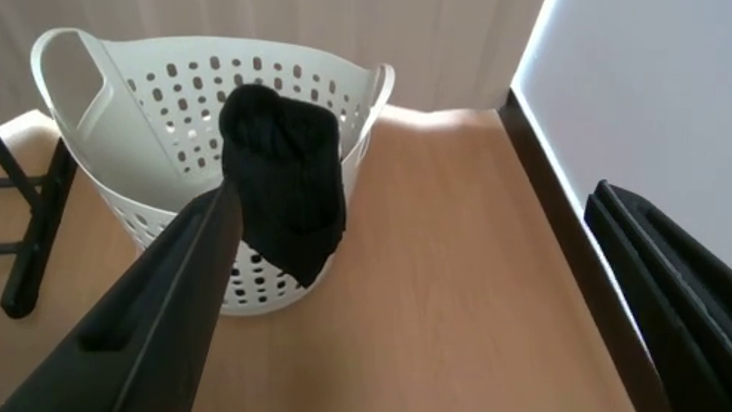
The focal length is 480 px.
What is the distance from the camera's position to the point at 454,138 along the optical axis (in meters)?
1.15

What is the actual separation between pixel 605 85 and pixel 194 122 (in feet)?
2.33

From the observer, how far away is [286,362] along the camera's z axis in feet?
2.46

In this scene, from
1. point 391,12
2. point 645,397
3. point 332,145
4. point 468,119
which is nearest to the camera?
point 332,145

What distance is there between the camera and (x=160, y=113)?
801 millimetres

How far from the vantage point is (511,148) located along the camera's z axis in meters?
1.14

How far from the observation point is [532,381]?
75.9cm

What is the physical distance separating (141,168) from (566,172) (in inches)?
30.27

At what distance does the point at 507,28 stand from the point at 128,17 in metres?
0.73

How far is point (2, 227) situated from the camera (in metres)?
0.88

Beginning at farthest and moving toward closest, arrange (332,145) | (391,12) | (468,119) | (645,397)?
1. (468,119)
2. (391,12)
3. (645,397)
4. (332,145)

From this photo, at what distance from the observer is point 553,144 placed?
971 millimetres

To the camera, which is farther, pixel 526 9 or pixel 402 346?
pixel 526 9

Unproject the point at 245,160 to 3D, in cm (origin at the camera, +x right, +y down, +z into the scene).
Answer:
(-12.1, -4.5, 49.3)

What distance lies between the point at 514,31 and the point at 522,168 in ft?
0.96

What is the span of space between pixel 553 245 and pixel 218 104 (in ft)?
2.25

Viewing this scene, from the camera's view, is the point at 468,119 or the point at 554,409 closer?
the point at 554,409

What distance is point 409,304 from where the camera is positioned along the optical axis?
83.4 cm

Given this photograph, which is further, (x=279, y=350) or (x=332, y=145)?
(x=279, y=350)

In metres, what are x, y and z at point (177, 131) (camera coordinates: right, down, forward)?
(-0.323, -0.127, 0.841)

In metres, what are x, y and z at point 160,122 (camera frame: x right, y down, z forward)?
(-0.337, -0.137, 0.808)

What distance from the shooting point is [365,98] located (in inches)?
28.29

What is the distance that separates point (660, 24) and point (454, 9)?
1.285 feet
